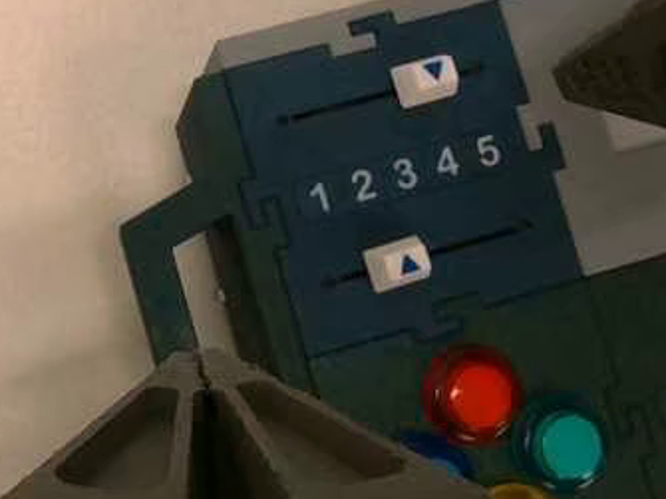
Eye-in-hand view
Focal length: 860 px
The estimated depth of point (40, 291) from the camera is 34.5 cm.
The Euclidean distance from point (615, 331) to point (639, 472) measures 4.7 cm.
The estimated depth of point (639, 472) from the camera is 31.4 cm.
Going straight from point (591, 197) to point (40, 291) covers 21.1 cm.
